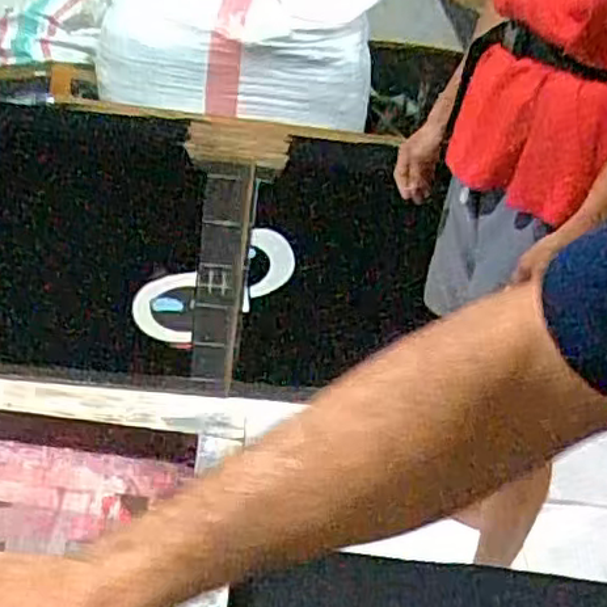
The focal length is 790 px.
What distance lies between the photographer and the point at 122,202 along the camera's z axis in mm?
1513

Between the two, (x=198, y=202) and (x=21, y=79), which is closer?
(x=198, y=202)

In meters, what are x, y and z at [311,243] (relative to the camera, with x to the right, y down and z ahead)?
(0.017, -0.131, 1.702)

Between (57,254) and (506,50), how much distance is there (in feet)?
3.20

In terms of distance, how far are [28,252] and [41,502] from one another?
3.653 ft

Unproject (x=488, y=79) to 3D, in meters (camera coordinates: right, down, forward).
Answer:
(0.265, -0.322, 1.138)

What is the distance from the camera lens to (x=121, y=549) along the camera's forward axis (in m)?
0.38

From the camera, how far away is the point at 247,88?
63.49 inches

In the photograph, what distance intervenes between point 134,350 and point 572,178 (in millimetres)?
1058

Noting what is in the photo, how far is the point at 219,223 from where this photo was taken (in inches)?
62.45

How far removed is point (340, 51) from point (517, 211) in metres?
0.72

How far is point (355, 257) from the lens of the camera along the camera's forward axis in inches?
69.17

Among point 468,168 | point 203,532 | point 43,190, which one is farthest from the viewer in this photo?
point 43,190

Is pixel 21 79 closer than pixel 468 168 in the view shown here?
No

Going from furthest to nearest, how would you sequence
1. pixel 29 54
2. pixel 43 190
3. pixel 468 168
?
pixel 29 54
pixel 43 190
pixel 468 168

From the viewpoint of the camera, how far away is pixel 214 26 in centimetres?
163.4

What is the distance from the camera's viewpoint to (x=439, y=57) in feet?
8.27

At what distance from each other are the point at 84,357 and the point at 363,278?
0.66 metres

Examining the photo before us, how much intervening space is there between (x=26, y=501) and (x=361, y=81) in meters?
1.33

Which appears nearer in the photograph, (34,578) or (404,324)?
(34,578)

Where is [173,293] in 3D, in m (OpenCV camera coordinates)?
(-0.278, -0.023, 1.676)

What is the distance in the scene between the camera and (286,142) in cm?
159.0

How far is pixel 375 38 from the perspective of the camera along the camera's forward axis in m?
2.22
